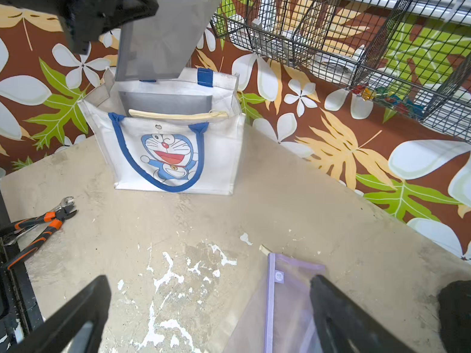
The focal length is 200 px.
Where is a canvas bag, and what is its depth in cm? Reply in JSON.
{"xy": [171, 153], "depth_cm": 44.2}
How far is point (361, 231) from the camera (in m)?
0.489
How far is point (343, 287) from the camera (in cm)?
41.2
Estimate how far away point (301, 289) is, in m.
0.401
